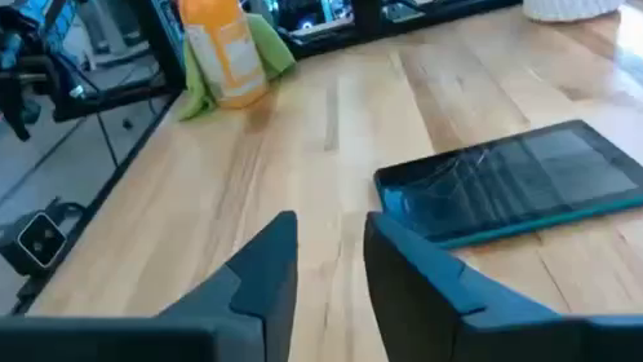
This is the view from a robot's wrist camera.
[INFO] claw tip to the blue-edged tablet at (549,176) distance: 288 millimeters.
